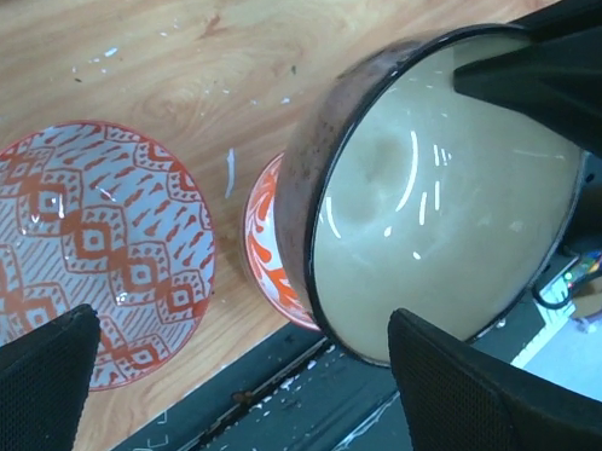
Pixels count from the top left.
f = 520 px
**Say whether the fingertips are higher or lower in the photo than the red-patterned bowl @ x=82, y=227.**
Lower.

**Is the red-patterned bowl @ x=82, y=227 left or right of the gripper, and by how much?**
Left by 8.4 cm.

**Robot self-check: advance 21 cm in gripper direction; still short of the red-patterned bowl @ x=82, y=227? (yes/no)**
No.

